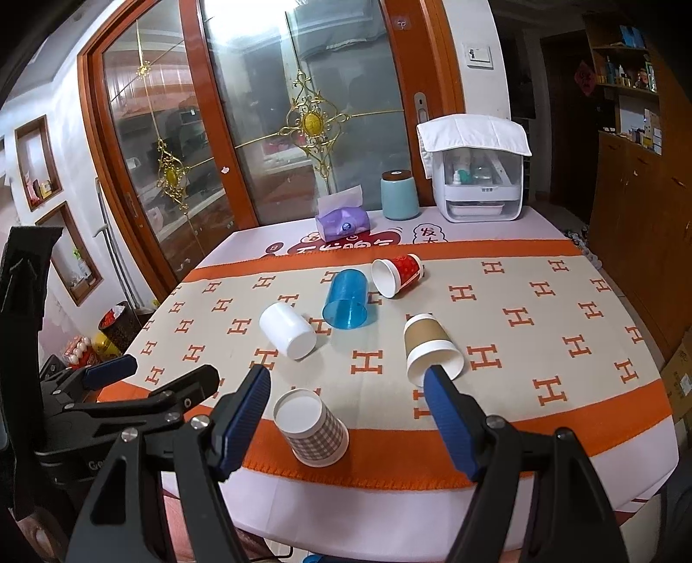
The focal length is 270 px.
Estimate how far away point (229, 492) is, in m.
0.245
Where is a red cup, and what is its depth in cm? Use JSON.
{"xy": [395, 274], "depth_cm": 44.6}
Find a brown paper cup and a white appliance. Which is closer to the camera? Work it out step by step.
Brown paper cup: at (428, 344), depth ≈ 30.2 cm
White appliance: at (472, 157), depth ≈ 57.0 cm
Comparison: 30.2 < 57.0
Closer: brown paper cup
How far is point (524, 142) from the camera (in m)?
0.484
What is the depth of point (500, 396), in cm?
28.7
